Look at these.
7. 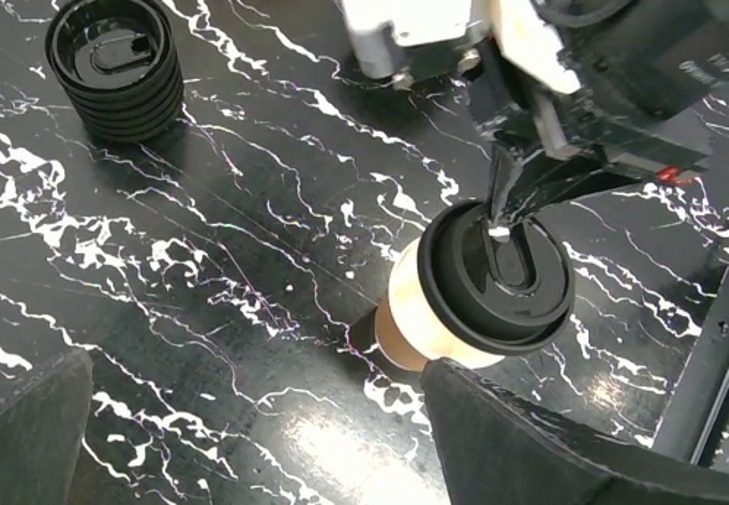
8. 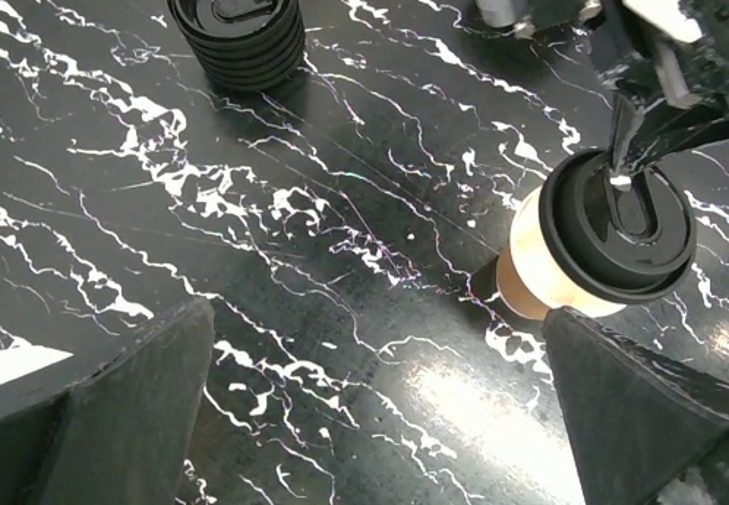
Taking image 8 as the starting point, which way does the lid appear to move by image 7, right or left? Left
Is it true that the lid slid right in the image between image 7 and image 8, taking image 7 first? Yes
